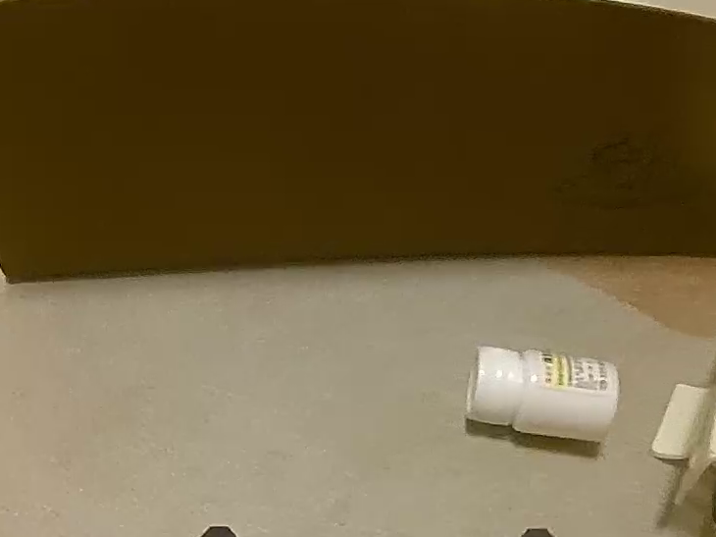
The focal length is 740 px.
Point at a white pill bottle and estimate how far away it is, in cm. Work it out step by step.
Pixel: (553, 395)
Edges: (469, 382), (616, 404)
Apparent span = √((616 - 469)² + (404 - 382)²) = 149 px
Real span ≈ 4.9 cm
Depth = focal length × real span / apparent span = 740 × 4.9 / 149 = 24.3 cm
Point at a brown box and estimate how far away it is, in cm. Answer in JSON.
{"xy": [128, 125], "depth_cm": 20.5}
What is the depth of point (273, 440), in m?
0.24
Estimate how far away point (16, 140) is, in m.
0.20
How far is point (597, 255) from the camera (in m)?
0.30
